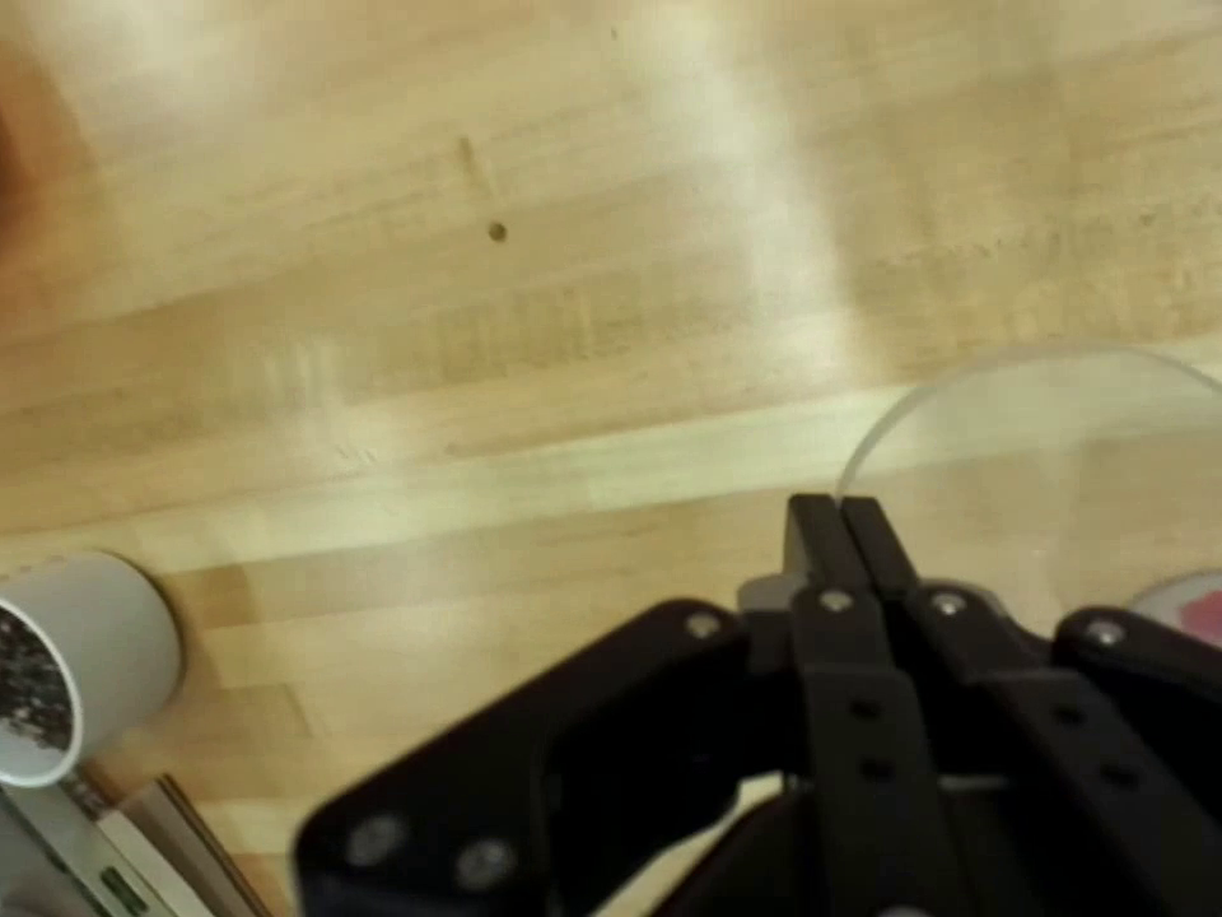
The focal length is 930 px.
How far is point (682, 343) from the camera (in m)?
0.307
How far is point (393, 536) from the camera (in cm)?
35.9
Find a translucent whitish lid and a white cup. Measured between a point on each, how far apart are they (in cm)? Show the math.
Translucent whitish lid: at (1076, 473), depth ≈ 28.0 cm
White cup: at (87, 600), depth ≈ 36.3 cm
Difference in the image plane ≈ 35.2 cm
Depth difference = 36.3 - 28.0 = 8.3 cm
Total distance = √(difference in the image plane² + depth difference²) = √(35.2² + 8.3²) = 36.2 cm
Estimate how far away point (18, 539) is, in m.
0.413
